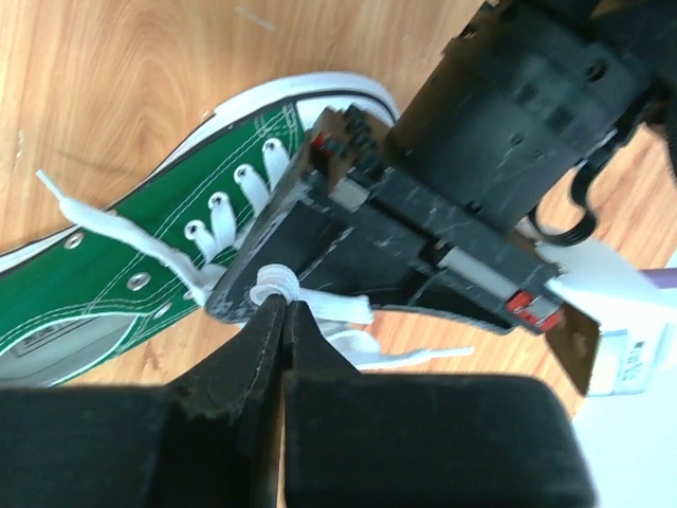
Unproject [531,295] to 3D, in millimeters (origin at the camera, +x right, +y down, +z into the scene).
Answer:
(64, 14, 155)

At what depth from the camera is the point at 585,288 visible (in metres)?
0.16

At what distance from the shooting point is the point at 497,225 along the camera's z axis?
0.15 m

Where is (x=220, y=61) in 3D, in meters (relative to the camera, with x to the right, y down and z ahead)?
(-0.060, -0.098, 0.226)

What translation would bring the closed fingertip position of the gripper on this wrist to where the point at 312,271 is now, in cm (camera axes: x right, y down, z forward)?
(0.7, -1.1, 2.6)

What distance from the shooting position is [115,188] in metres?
0.23

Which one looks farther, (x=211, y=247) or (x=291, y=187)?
(x=211, y=247)

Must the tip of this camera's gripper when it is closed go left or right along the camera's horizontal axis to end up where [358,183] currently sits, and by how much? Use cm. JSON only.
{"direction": "right", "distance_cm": 2.3}

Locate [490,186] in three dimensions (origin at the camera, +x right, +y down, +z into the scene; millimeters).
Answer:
(47, -21, 144)

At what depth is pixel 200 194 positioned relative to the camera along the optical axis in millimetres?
223

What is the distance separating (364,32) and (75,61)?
0.15 metres

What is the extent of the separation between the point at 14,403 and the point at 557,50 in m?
0.14

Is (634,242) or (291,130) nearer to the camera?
(291,130)

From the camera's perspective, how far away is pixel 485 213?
5.84 inches

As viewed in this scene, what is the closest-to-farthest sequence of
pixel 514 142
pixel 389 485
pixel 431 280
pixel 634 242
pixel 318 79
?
pixel 389 485
pixel 514 142
pixel 431 280
pixel 318 79
pixel 634 242

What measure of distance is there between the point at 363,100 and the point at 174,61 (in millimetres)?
105

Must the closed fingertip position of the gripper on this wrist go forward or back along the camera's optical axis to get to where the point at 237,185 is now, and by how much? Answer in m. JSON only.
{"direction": "forward", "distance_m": 0.081}

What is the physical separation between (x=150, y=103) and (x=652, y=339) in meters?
0.24

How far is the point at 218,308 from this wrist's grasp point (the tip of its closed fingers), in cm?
5.2

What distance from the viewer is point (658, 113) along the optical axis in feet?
0.51

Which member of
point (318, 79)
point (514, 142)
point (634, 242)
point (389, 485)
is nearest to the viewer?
point (389, 485)

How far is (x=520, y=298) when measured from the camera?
0.15 m

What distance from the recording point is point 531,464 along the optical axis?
0.03 metres

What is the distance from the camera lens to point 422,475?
0.099ft

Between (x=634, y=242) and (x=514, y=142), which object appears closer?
(x=514, y=142)

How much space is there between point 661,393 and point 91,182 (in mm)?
576

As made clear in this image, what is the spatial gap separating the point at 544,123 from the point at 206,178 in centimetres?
15.5
